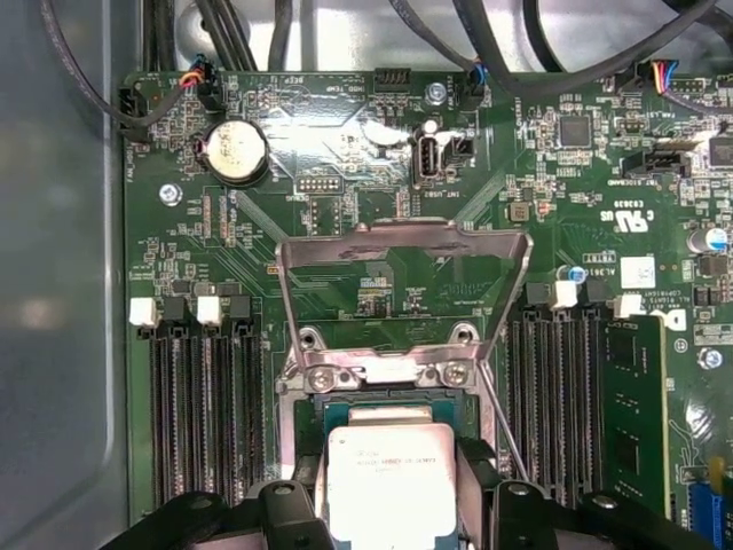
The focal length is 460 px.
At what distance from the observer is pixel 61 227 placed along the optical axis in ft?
0.41

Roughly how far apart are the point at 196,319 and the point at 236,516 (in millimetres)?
70

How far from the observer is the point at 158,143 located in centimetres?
15.8

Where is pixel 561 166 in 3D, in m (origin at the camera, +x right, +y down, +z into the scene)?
(0.073, -0.042, 0.166)

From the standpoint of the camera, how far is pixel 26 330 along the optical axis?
0.361 ft

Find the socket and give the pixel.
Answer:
[304,426]

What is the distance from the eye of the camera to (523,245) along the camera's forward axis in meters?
0.16

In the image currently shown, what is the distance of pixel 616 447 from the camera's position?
0.15m

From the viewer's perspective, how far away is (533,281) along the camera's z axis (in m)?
0.17

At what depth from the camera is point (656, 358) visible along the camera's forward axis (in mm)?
134

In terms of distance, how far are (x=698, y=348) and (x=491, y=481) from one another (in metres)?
0.11

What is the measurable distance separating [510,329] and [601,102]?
9.2cm

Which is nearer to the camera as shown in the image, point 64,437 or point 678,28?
point 64,437

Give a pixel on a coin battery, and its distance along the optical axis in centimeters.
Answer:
(234, 152), 15.4 centimeters

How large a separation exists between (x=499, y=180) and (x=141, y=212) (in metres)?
0.13

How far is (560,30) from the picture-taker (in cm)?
18.0

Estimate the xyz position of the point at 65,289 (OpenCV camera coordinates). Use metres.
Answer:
(-0.084, 0.002, 0.126)

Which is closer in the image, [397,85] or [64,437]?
[64,437]

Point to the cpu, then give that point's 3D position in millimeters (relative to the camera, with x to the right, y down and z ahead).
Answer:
(389, 471), at (8, 59, 140)
